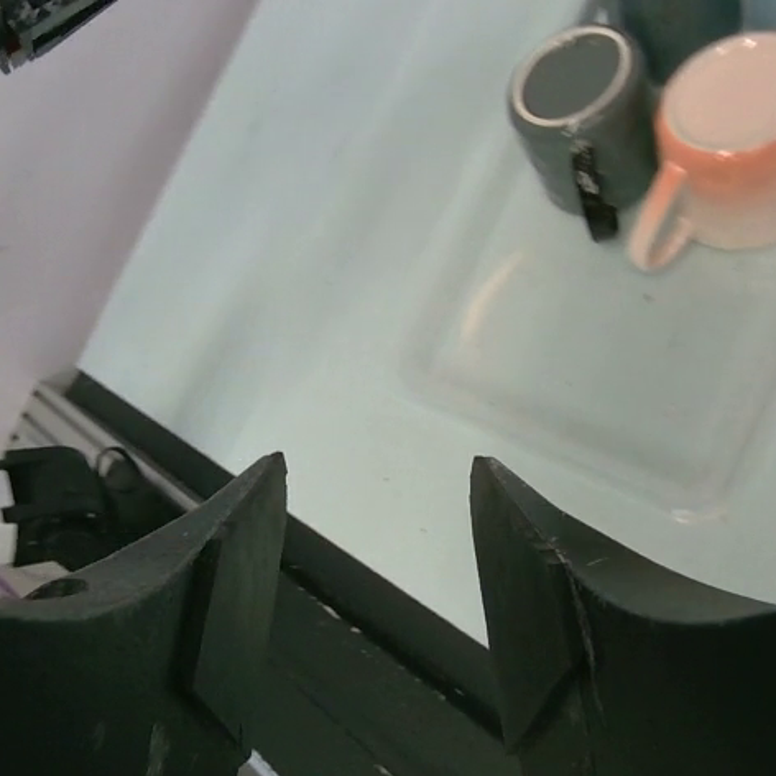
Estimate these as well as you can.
The distance separating the salmon-pink mug from the fingertips is 30.0 centimeters.
